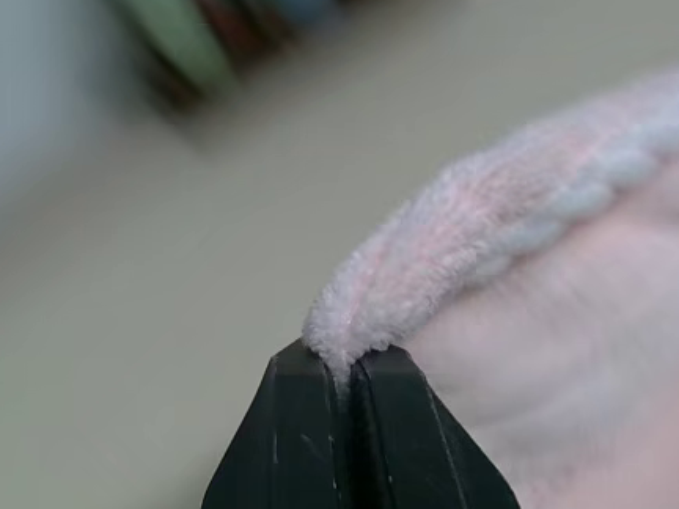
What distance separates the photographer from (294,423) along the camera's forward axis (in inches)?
2.76

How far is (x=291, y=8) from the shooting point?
42.5 centimetres

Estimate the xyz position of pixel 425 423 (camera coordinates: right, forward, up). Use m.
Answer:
(0.010, 0.072, -0.020)

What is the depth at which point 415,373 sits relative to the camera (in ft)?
0.261

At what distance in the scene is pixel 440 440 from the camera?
70mm

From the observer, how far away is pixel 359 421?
7.6 cm

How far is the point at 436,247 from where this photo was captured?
97 millimetres

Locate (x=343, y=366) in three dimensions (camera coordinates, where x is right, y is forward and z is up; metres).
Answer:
(0.000, 0.083, -0.015)

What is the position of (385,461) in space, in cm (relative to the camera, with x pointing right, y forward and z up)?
(0.5, 6.7, -2.2)

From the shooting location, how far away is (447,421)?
0.073m

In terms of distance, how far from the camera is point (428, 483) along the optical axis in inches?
2.55

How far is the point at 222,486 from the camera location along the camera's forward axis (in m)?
0.064
